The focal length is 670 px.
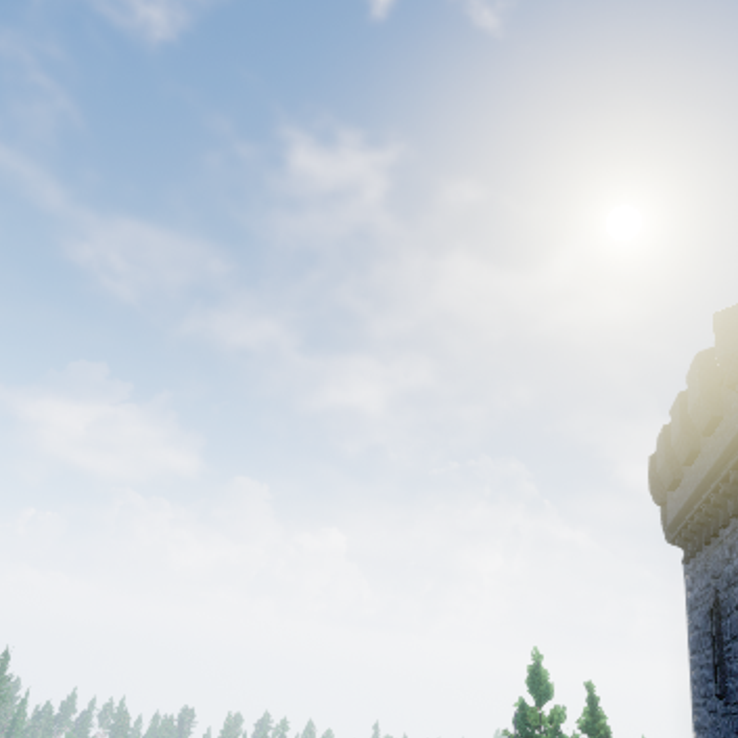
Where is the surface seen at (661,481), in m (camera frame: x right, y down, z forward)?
(10.48, 4.00, 22.90)

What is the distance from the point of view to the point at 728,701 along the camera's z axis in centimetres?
1609

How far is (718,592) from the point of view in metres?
17.4

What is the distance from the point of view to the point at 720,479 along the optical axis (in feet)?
53.0

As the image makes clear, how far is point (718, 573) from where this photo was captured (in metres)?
17.5

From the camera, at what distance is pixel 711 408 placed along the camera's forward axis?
52.2 ft

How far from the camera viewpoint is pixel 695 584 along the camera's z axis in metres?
20.0

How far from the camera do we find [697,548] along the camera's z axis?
1921cm

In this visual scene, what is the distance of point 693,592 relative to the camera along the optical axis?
66.5 feet

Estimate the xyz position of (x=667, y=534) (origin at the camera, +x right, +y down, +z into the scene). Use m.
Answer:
(10.42, 5.70, 22.27)

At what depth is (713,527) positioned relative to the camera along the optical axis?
57.5 feet

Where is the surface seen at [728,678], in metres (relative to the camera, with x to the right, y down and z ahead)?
(9.14, 7.80, 16.17)
